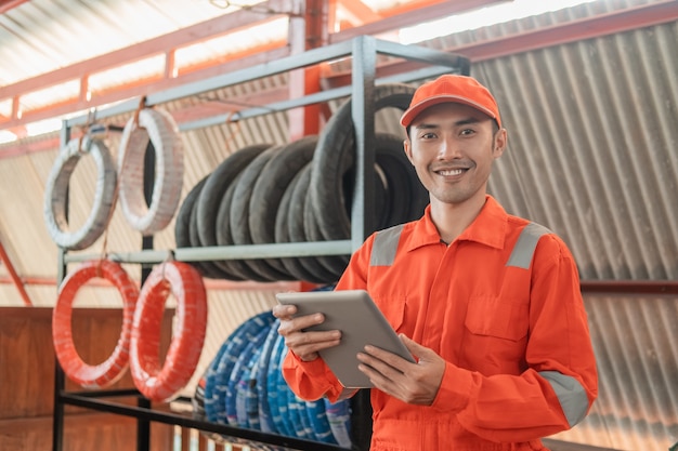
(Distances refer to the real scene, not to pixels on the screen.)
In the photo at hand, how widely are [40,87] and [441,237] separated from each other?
845cm

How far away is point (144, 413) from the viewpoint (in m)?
4.52

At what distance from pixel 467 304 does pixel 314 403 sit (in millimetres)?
1636

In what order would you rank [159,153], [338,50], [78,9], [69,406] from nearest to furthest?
1. [338,50]
2. [159,153]
3. [69,406]
4. [78,9]

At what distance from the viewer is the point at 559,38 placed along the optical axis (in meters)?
4.73

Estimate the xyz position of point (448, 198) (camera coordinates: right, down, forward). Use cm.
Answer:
(27, -7, 206)

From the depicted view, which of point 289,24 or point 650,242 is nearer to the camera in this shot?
point 650,242

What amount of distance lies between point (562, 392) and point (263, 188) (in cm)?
241

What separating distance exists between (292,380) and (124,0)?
6.68 metres

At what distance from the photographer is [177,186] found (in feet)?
14.6

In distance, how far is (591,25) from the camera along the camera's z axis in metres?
4.57

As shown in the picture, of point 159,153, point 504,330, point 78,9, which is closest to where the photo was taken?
point 504,330

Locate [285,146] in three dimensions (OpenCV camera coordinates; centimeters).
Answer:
(-27, -40, 419)

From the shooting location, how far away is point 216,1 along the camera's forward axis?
7.01m

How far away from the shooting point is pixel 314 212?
3564mm

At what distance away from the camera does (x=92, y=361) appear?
585 cm

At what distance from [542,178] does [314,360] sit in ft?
11.2

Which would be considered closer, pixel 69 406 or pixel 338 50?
pixel 338 50

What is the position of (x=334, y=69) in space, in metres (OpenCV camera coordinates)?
(-0.04, -1.18, 6.25)

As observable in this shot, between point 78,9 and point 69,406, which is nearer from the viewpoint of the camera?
point 69,406

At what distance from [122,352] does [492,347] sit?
10.3 ft

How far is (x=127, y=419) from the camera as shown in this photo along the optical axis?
19.4 ft

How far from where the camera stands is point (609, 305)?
16.7 ft
